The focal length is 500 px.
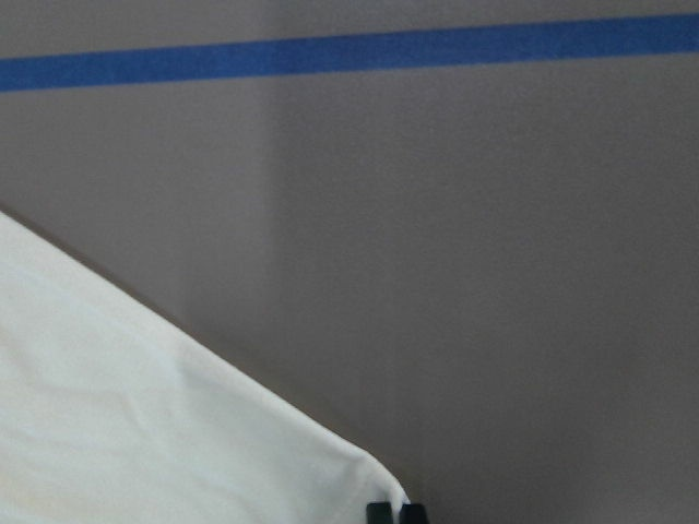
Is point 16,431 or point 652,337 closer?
point 652,337

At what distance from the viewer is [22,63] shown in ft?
0.519

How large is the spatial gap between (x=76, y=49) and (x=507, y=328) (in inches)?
6.17

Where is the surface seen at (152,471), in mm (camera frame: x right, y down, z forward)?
(-65, 69, 165)

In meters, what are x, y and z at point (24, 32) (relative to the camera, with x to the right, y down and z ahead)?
(-0.103, -0.072, 0.158)

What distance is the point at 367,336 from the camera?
0.505ft

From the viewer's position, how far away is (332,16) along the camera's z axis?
0.481ft

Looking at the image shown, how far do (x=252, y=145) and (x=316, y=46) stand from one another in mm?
34

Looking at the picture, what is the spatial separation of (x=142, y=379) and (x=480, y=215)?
117 mm

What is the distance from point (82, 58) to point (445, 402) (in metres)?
0.154

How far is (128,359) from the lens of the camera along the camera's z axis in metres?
0.162

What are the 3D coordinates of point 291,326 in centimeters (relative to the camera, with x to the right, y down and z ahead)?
(-1.9, 2.1, 15.6)

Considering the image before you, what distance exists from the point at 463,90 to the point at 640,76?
48 millimetres

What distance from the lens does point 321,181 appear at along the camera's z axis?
15.1 cm

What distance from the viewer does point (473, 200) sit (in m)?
0.147

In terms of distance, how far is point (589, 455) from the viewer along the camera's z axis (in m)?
0.150

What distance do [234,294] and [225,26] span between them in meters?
0.081

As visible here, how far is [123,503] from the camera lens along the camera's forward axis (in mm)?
167

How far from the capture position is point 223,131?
0.503ft

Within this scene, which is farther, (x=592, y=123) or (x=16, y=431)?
(x=16, y=431)
